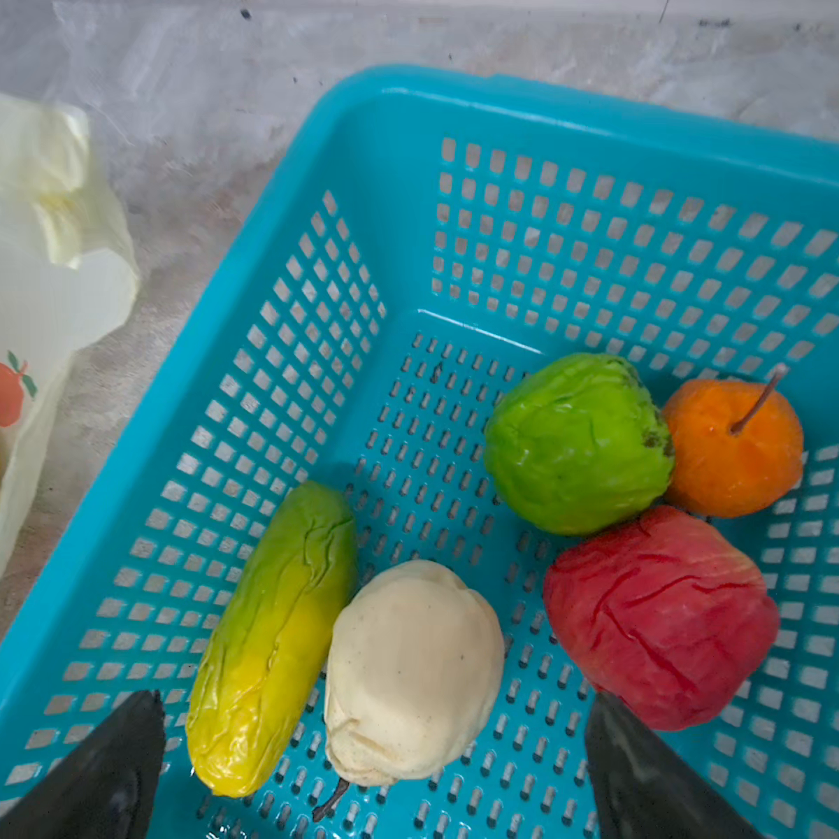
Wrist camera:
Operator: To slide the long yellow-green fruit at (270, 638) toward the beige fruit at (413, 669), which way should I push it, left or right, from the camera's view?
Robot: right
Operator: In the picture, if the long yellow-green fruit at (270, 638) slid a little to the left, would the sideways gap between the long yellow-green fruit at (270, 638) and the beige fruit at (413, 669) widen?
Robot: yes
